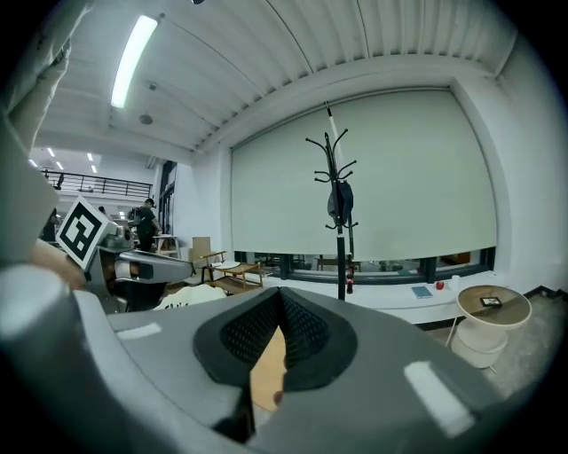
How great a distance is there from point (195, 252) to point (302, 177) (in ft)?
8.017

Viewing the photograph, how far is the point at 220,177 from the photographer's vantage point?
2088mm

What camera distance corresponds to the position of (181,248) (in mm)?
2574

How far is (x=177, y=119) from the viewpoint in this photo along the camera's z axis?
1614 millimetres

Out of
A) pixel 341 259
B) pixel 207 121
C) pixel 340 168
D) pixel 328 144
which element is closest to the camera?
pixel 341 259

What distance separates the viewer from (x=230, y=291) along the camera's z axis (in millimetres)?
1283

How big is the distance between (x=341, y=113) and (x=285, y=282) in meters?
2.226

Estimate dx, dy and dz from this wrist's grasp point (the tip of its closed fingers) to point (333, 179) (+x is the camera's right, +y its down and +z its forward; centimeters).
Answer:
(38.5, -33.6, 78.8)

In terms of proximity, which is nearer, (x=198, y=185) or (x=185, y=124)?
(x=185, y=124)

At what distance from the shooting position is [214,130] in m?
2.125

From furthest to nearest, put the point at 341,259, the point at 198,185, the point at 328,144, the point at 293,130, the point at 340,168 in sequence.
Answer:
the point at 198,185, the point at 293,130, the point at 340,168, the point at 328,144, the point at 341,259

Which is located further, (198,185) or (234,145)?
(198,185)

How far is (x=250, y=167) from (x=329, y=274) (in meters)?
1.908

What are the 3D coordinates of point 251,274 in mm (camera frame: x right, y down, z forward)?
(-453, 889, 2069)

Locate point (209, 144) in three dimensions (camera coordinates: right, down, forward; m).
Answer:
(-1.321, -1.399, 2.172)

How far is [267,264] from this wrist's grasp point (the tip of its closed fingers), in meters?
1.932

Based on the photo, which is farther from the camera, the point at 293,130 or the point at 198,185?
the point at 198,185

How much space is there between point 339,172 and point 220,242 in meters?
1.909

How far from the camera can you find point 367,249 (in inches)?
46.24

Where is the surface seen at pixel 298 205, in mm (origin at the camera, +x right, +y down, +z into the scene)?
(225, -171, 1584)

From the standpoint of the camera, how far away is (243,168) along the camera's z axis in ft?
6.932

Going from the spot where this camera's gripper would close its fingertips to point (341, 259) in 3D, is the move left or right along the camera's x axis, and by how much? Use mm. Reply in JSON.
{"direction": "right", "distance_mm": 425}

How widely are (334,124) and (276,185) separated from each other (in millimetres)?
1064

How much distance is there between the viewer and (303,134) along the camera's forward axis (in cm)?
157.1

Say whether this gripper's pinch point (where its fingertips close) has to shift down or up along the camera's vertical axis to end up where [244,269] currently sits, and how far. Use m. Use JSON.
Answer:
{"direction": "down", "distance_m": 0.444}

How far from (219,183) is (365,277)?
2445mm

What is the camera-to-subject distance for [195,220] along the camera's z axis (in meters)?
2.514
